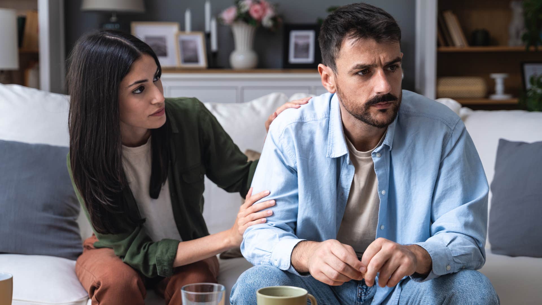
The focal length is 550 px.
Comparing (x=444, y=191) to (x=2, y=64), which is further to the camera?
(x=2, y=64)

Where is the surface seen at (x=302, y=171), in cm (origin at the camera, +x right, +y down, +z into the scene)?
(8, 5, 133)

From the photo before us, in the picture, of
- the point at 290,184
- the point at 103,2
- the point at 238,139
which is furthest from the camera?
the point at 103,2

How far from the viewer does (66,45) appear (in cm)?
419

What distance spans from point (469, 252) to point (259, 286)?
46 centimetres

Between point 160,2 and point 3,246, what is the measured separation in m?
2.90

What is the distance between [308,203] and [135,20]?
3291 millimetres

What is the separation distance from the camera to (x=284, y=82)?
3.85 metres

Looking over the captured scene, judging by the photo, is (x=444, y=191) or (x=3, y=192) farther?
(x=3, y=192)

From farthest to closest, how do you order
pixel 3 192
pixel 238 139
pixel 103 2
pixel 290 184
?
pixel 103 2 → pixel 238 139 → pixel 3 192 → pixel 290 184

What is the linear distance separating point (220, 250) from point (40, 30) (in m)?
2.93

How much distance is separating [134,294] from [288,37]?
3.08 m

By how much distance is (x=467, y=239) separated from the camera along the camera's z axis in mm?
1203

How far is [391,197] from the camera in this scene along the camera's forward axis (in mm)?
1359

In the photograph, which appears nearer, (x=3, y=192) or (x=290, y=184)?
(x=290, y=184)

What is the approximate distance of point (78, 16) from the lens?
4184 mm

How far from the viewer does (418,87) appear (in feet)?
13.4

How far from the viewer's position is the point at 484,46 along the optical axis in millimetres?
4055

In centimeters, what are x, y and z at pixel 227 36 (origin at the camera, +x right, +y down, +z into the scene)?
(-34, -90, 425)

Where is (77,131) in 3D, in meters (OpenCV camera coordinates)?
(-0.52, -0.06, 1.46)

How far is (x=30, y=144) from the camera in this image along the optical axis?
6.04 ft

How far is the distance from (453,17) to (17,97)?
3099 millimetres

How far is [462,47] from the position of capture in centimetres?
399
